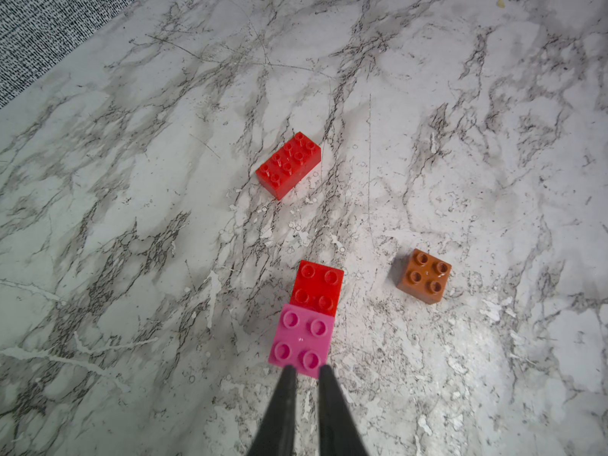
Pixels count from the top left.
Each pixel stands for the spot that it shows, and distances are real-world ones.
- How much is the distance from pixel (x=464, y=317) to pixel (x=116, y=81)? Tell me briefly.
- The distance separating pixel (x=464, y=317) and pixel (x=116, y=81) is roughly 45.0 cm.
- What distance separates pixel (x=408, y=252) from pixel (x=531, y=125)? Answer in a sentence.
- A string stretched from pixel (x=408, y=252) to pixel (x=531, y=125) would measure 19.5 cm.
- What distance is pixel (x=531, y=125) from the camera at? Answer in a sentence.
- From the viewpoint of this photo, pixel (x=531, y=125) is 27.2 cm away.
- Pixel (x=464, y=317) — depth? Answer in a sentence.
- From the viewpoint of this photo, pixel (x=464, y=317) is 20.9 cm away.
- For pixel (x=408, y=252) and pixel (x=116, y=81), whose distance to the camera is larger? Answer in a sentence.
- Between pixel (x=408, y=252) and pixel (x=116, y=81), the greater distance from the camera belongs to pixel (x=116, y=81).
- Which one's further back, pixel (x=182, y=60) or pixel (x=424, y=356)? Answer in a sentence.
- Between pixel (x=182, y=60) and pixel (x=424, y=356), the more distant from the lens is pixel (x=182, y=60).
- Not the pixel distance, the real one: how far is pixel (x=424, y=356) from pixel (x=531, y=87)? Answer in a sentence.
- Measured point to point, pixel (x=424, y=356) and pixel (x=531, y=87) are 30.5 cm apart.
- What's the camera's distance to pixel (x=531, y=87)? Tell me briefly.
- The camera is separated from pixel (x=531, y=87) by 29.1 cm.
